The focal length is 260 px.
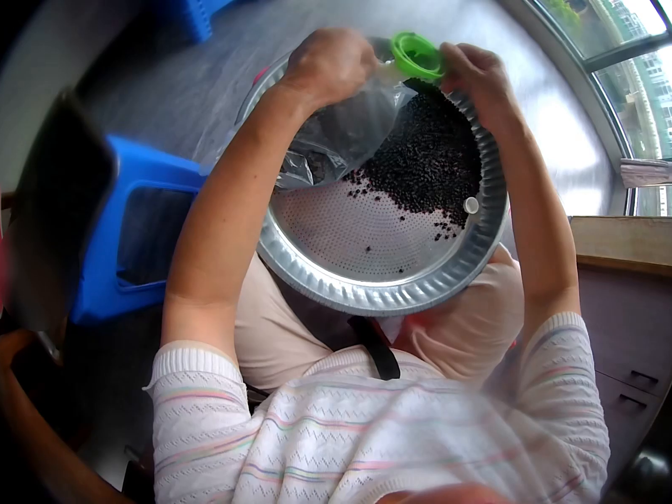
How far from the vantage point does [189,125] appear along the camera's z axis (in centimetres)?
63.4

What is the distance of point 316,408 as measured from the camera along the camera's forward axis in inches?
7.72

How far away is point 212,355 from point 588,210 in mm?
1705

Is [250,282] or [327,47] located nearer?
[327,47]

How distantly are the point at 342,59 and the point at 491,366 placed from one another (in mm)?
462

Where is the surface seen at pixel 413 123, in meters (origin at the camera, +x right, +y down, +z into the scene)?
(0.140, -0.238, 0.422)

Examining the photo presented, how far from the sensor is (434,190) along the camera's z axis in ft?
1.453

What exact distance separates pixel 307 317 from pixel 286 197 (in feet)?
1.561

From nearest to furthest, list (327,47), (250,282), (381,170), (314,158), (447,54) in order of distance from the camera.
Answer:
(327,47) → (447,54) → (250,282) → (314,158) → (381,170)

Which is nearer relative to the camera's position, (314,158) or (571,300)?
(571,300)

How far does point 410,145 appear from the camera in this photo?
42.2 centimetres

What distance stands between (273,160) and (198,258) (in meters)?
0.097

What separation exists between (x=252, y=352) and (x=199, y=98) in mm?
759

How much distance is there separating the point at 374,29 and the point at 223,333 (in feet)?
3.398

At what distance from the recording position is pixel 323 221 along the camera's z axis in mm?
428

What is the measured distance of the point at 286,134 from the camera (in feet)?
0.591

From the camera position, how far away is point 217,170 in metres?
0.188

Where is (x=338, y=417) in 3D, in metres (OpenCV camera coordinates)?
(-0.001, 0.145, 0.194)

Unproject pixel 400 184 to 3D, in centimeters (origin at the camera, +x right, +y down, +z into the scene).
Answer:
(11.0, -11.8, 42.8)

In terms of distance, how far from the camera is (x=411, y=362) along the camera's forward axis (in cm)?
37.6

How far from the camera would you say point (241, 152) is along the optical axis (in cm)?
17.8

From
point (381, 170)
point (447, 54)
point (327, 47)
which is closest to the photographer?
point (327, 47)
